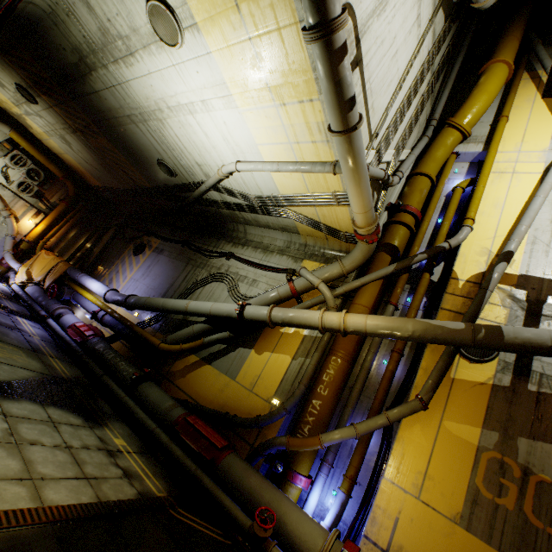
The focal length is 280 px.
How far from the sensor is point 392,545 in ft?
16.5

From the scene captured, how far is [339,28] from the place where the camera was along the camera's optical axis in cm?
371

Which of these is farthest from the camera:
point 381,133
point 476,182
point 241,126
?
point 476,182

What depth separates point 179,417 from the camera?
22.1 feet

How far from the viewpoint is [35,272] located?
14.3 m

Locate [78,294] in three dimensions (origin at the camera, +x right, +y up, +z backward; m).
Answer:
(-9.09, -0.86, -12.73)

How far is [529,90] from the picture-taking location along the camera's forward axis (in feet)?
32.0

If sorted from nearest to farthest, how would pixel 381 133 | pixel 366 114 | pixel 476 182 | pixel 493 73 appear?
pixel 366 114, pixel 381 133, pixel 476 182, pixel 493 73

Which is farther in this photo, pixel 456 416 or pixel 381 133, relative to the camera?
pixel 381 133

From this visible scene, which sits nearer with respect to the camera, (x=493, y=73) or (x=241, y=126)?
(x=241, y=126)

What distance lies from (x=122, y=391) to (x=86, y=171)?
45.5 feet

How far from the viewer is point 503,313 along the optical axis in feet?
20.8

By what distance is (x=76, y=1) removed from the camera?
6105 millimetres

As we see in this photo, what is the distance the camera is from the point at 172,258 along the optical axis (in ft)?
41.4

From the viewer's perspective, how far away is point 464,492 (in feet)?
16.6

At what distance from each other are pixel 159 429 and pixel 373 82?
930 centimetres

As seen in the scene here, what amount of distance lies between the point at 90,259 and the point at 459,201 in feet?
58.8

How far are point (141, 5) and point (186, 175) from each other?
511 cm

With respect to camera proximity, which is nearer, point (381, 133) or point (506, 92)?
point (381, 133)

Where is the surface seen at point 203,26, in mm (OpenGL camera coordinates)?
(-1338, 4640, -5129)

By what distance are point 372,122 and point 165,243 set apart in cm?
1058

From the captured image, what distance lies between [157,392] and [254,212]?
20.9ft

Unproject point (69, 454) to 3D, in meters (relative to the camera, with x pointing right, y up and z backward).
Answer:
(-3.17, -2.74, -4.23)
